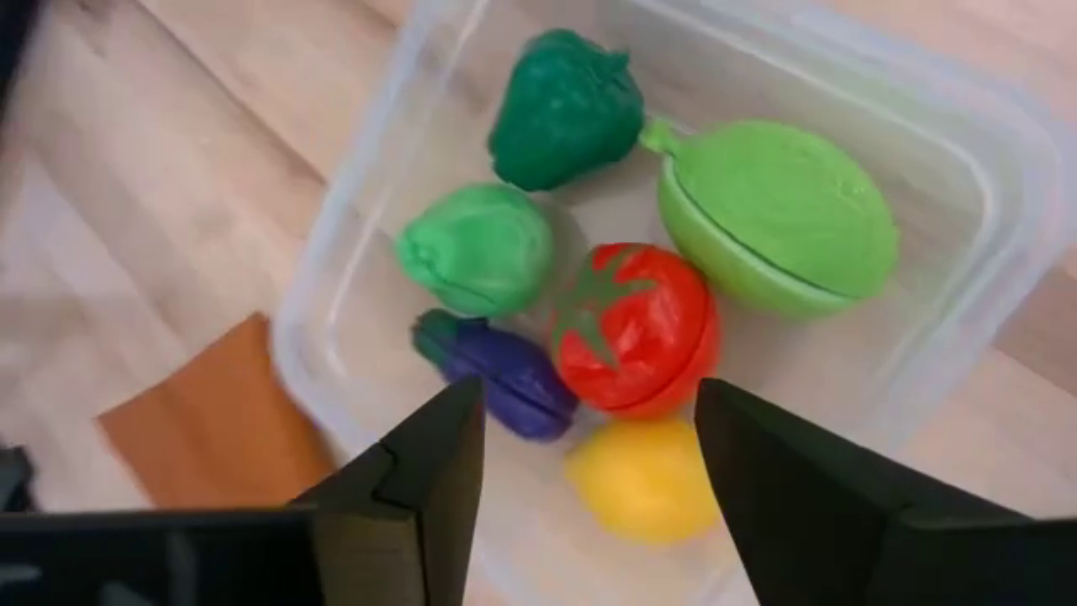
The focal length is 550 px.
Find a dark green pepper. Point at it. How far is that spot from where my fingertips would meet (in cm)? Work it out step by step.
Where the fingertips would meet: pixel (588, 402), depth ≈ 10.9 cm
Dark green pepper: pixel (569, 116), depth ≈ 16.8 cm
Ahead = object depth − fingertip depth = 16.8 − 10.9 = 5.9 cm
Right of the fingertips ≈ 0.0 cm
Down from the fingertips ≈ -7.8 cm
Straight-line distance = √(ahead² + right² + down²) = √(5.9² + 0.0² + (-7.8)²) = 9.8 cm
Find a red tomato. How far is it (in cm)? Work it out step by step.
Location: (633, 339)
Edges: (587, 403), (685, 261)
Apparent size = √((685 − 587)² + (403 − 261)²) = 173 px
Real size ≈ 5.0 cm
Distance from the camera = focal length × real size ÷ apparent size = 550 × 5.0 ÷ 173 = 15.9 cm
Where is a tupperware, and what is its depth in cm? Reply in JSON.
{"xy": [960, 145], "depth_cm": 16.5}
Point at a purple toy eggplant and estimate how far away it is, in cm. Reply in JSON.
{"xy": [468, 347], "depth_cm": 19.9}
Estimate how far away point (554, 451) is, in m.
0.223
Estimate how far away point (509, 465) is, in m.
0.232
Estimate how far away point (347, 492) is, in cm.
6.1
